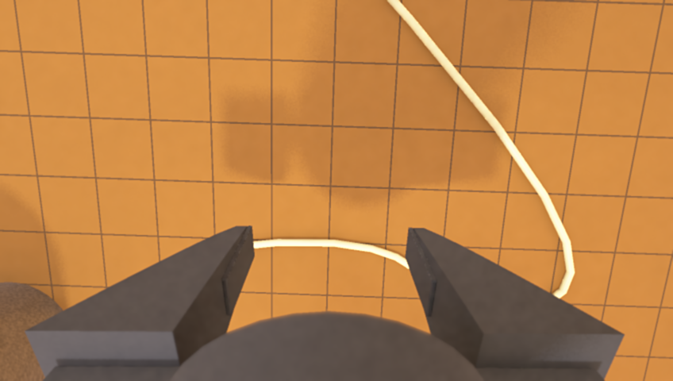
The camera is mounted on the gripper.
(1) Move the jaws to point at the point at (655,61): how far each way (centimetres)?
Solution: 15 to the right / 6 up
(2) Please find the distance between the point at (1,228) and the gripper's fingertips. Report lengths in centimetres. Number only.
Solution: 17
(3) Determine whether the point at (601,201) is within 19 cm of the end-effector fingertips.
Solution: Yes.
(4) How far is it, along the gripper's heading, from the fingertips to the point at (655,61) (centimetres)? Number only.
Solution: 6
